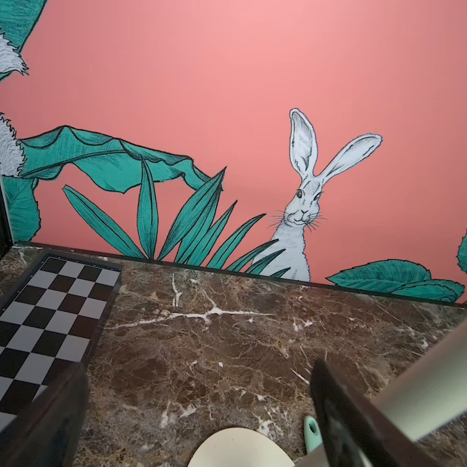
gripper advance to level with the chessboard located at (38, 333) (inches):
6.1
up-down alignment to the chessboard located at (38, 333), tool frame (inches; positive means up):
-6.0
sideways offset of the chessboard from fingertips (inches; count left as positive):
+7.2
